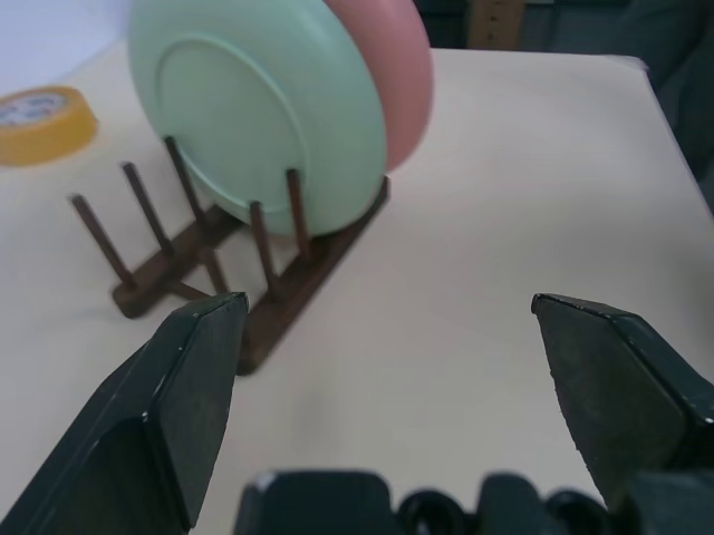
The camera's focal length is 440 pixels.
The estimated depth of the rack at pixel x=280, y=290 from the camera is 27.0 cm.
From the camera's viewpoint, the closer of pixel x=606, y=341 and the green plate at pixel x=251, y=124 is pixel x=606, y=341.
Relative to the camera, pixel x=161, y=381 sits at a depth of 6.3 cm.
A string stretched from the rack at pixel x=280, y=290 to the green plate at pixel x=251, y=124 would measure 9.8 cm.
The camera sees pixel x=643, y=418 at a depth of 6.7 cm.
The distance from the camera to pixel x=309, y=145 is 23.9 cm.
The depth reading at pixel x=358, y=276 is 30.9 cm.
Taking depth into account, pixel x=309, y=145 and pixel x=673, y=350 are 20.2 cm apart.
